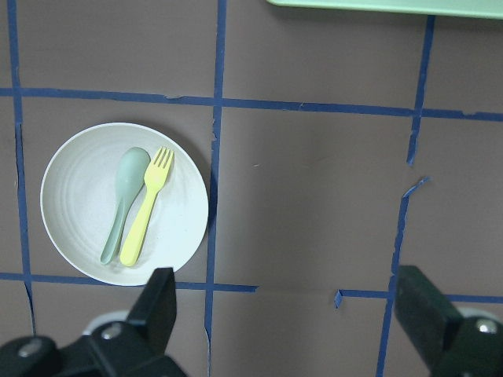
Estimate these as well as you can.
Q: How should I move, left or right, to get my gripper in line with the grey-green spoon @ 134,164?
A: From what I can see, left.
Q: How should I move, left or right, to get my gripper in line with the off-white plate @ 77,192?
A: From what I can see, left.
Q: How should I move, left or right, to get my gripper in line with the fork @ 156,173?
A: From what I can see, left.
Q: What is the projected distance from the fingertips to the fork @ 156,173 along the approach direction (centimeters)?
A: The fork @ 156,173 is 28.2 centimeters ahead.
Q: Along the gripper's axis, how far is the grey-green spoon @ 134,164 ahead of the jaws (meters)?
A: 0.285 meters or so.
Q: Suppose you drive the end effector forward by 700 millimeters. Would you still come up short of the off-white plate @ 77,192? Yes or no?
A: no
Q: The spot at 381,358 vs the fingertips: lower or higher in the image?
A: The spot at 381,358 is lower in the image.
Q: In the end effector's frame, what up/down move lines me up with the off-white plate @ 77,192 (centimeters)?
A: It's 2.9 centimeters down.
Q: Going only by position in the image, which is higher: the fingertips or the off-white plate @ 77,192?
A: In the image, the off-white plate @ 77,192 appears higher than the fingertips.
